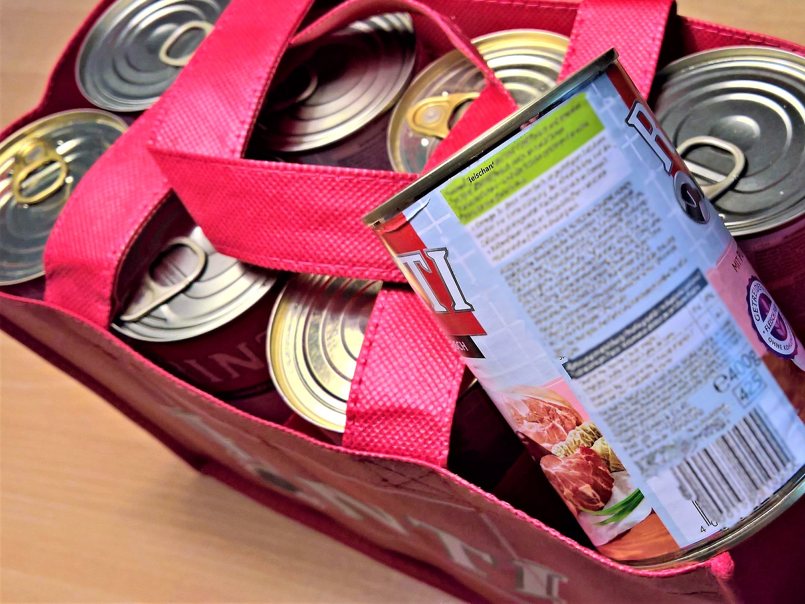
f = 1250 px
width (the tin can at (615, 323)) - 7.7 cm
the tin can at (615, 323) measured length - 12.7 cm
depth at the pull tab ring at (163, 291) - 43.6 cm
length (the pull tab ring at (163, 291)) - 3.7 cm
